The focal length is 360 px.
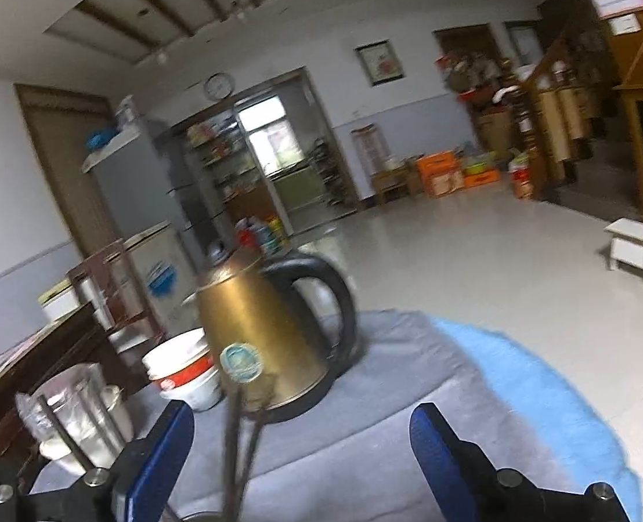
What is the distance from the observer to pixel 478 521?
0.186 ft

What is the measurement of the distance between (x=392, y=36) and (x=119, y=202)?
3780mm

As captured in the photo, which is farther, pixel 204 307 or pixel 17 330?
pixel 17 330

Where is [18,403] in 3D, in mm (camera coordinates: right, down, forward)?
(-507, 221, 399)

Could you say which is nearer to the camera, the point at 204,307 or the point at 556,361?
the point at 204,307

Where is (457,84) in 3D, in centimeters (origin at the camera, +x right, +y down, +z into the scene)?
(181.2, -239.9, 411.5)

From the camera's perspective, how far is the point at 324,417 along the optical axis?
1.323 ft

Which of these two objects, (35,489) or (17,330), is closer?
(35,489)

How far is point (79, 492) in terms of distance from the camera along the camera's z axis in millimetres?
54

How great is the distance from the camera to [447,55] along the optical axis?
4003 mm

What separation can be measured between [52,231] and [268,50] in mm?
3342

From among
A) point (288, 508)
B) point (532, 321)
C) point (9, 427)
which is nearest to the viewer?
point (288, 508)

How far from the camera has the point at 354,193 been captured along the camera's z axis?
14.773 ft

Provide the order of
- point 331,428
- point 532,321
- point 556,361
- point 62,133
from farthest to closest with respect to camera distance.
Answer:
point 62,133 > point 532,321 > point 556,361 > point 331,428

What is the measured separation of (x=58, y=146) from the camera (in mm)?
2219

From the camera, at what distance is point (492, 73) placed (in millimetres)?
4087

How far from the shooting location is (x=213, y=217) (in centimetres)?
346.9

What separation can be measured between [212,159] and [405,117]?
2514mm

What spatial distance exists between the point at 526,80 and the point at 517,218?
3.679ft

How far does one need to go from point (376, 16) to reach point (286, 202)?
287.1 cm

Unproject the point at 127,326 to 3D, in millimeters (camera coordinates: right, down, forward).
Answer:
(-906, 286, 1479)

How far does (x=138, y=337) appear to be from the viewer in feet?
4.935

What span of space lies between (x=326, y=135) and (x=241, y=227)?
1.588m
